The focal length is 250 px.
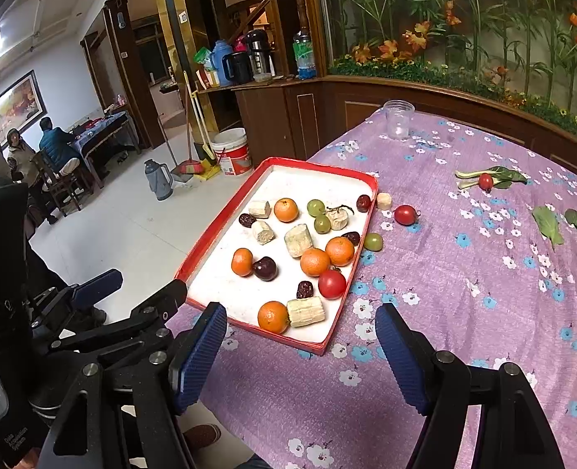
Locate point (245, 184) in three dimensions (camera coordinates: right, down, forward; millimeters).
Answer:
(-71, -83, 416)

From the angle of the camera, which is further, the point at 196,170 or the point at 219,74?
the point at 196,170

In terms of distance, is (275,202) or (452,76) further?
(452,76)

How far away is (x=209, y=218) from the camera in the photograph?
5.739 ft

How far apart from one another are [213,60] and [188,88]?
1.426ft

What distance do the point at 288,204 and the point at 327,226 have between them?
0.065 metres

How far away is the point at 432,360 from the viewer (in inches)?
2.77

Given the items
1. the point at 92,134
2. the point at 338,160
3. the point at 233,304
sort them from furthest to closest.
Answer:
1. the point at 92,134
2. the point at 338,160
3. the point at 233,304

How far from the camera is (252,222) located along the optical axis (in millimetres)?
377

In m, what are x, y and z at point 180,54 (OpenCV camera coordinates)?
(-0.942, -1.540, 1.635)

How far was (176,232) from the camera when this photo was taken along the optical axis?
1715mm

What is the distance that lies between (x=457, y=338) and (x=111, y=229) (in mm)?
2509

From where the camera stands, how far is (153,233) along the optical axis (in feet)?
5.787

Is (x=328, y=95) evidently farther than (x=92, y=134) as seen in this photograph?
No

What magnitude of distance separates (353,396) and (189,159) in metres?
2.429

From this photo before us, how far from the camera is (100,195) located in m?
2.585

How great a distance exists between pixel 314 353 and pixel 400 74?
1.450m

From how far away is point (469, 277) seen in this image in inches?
10.56

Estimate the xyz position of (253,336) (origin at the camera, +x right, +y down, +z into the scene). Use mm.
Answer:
(-40, 116, 271)

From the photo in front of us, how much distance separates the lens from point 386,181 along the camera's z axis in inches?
17.24

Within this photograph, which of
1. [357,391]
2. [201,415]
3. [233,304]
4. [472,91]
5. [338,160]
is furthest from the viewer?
[472,91]

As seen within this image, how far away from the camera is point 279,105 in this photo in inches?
57.48

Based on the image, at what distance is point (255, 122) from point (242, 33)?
0.865 m
